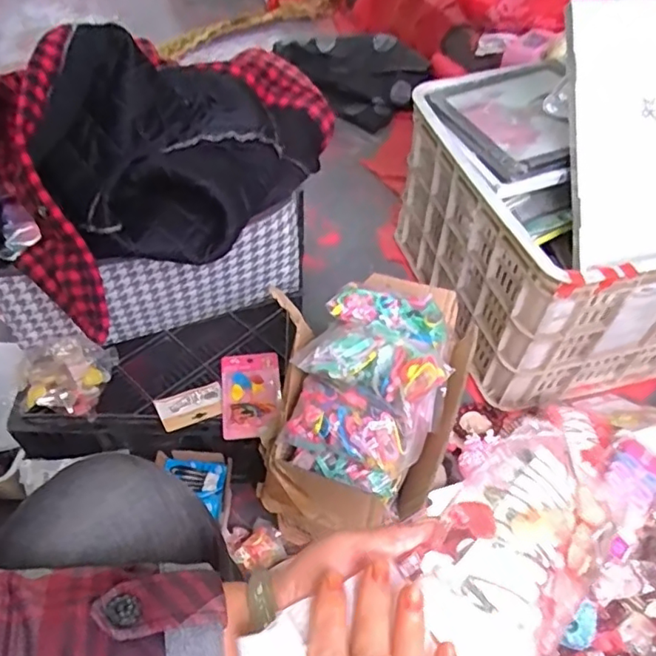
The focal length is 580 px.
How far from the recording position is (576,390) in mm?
1014

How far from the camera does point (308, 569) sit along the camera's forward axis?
0.304 metres

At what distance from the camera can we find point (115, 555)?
34.4 centimetres

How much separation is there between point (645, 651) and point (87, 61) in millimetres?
975

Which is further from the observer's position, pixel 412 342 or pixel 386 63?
pixel 386 63

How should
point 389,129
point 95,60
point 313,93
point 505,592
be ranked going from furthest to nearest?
point 389,129
point 313,93
point 95,60
point 505,592

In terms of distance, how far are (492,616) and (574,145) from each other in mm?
726

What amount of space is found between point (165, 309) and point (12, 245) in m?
0.236

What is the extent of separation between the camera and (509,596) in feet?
1.041

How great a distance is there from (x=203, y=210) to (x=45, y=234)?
0.177 m

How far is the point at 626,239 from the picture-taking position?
2.833 feet

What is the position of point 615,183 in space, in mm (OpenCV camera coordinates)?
(388, -190, 873)

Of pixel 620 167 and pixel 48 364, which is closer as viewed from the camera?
pixel 48 364

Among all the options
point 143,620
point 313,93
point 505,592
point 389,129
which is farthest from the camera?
point 389,129

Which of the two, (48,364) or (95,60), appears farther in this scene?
(48,364)

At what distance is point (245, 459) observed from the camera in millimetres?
810

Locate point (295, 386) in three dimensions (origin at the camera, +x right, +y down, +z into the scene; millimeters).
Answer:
(-39, 69, 656)

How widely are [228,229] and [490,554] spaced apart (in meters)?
0.443

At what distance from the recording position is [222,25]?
181.0cm

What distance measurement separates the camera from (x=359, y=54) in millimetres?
1492

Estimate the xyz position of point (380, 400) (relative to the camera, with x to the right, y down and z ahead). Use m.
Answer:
(0.054, 0.080, 0.623)

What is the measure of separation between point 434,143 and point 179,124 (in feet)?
1.511

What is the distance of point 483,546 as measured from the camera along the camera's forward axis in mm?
324
